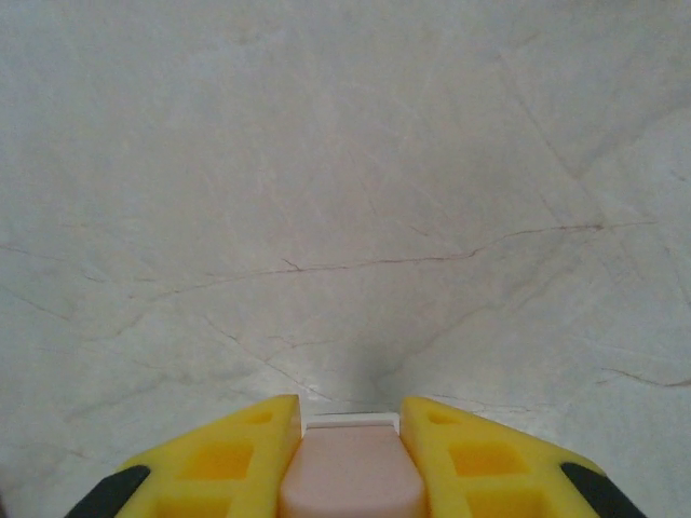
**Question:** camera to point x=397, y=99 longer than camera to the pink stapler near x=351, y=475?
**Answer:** Yes

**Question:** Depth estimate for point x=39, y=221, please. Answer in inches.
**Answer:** 7.1 in

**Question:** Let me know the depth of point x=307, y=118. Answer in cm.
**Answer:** 14.2 cm

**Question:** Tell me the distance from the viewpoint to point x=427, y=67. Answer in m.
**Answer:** 0.129 m

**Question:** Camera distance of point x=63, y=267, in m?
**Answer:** 0.182 m

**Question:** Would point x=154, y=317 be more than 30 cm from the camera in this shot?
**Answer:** No

